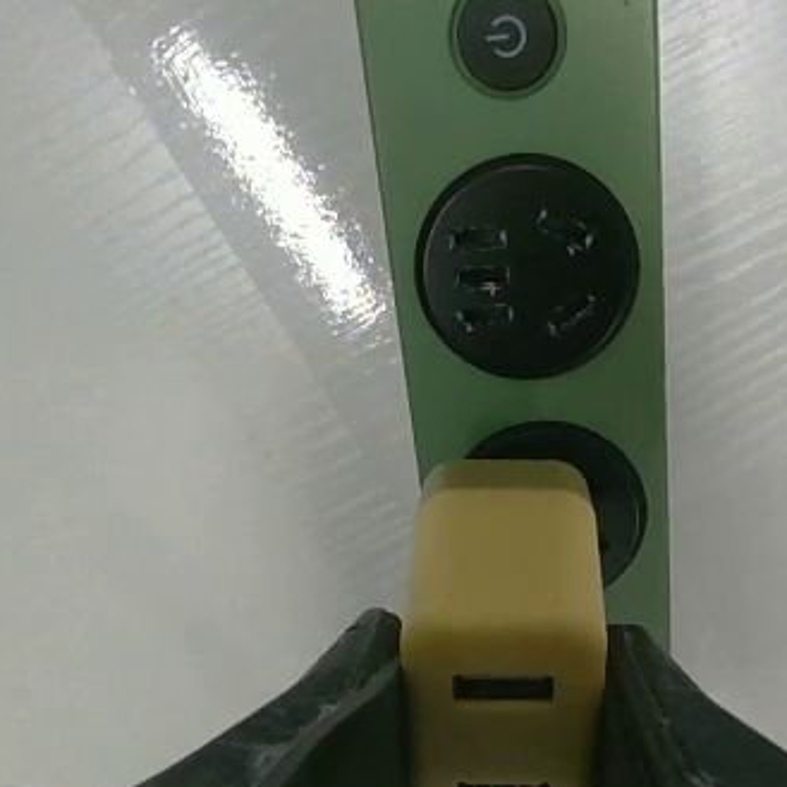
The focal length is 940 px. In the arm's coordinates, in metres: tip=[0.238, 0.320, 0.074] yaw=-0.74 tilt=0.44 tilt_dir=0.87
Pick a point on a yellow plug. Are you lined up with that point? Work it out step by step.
Yellow plug: pixel (505, 637)
Where the gripper would land: (507, 627)
Error right in the image ~ 0.001 m
Error up in the image ~ 0.013 m
Image right, in the arm's axes = (cos(yaw), sin(yaw)) = (cos(-0.74), sin(-0.74)) = (0.738, -0.674)
Image up, in the arm's axes = (-sin(yaw), cos(yaw)) = (0.674, 0.738)
Move = error right * image right + error up * image up = 0.001 * (0.738, -0.674) + 0.013 * (0.674, 0.738) = (0.010, 0.009) m
New position = tip + move = (0.238, 0.320) + (0.010, 0.009) = (0.248, 0.329) m
Distance to move = sqrt(0.010**2 + 0.009**2) = 0.013 m
Lined up (within 0.02 m)? 0.013 < 0.02, so yes
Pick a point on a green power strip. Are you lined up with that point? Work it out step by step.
Green power strip: pixel (510, 51)
Where the gripper would land: (507, 627)
Error right in the image ~ 0.000 m
Error up in the image ~ 0.083 m
Image right, in the arm's axes = (cos(yaw), sin(yaw)) = (cos(-0.74), sin(-0.74)) = (0.738, -0.674)
Image up, in the arm's axes = (-sin(yaw), cos(yaw)) = (0.674, 0.738)
Move = error right * image right + error up * image up = 0.000 * (0.738, -0.674) + 0.083 * (0.674, 0.738) = (0.056, 0.061) m
New position = tip + move = (0.238, 0.320) + (0.056, 0.061) = (0.294, 0.381) m
Distance to move = sqrt(0.056**2 + 0.061**2) = 0.083 m
Lined up (within 0.02 m)? 0.083 >= 0.02, so no
